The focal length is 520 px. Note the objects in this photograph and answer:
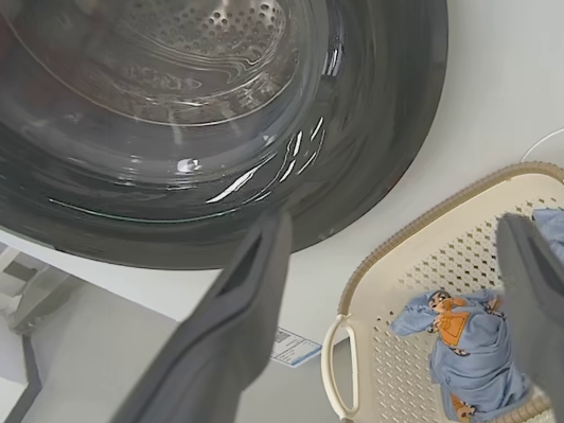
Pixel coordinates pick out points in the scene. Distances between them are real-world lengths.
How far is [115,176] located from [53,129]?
0.07m

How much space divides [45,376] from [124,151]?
142.5 centimetres

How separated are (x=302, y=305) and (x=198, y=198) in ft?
0.72

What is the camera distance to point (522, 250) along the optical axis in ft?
0.29

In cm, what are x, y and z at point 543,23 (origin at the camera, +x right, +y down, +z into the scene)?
(21.2, -15.5, 39.1)

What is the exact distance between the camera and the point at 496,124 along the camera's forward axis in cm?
46.4

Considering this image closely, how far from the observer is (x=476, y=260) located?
0.57 metres

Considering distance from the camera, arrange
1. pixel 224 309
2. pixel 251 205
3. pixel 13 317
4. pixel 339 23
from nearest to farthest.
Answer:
pixel 224 309, pixel 339 23, pixel 251 205, pixel 13 317

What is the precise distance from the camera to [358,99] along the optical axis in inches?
16.35

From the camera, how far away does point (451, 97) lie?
1.459 ft

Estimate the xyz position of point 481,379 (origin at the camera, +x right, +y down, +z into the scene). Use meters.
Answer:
(0.193, 0.165, 0.491)

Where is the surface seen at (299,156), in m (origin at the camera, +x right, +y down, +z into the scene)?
(0.015, -0.050, 0.473)

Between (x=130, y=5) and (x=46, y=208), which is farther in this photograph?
(x=46, y=208)

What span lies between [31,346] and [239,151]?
1718 millimetres

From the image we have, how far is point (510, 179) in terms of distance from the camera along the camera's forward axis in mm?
487

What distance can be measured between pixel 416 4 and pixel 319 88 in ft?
0.41

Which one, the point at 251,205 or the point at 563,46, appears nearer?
the point at 563,46

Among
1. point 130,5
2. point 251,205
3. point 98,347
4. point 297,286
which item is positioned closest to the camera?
point 130,5

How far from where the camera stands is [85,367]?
1496 mm

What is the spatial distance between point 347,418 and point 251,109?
30.6 cm

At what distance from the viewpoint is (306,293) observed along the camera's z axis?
65.1 cm

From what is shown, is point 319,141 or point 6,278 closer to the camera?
point 319,141

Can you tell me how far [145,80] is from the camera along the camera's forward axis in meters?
0.50
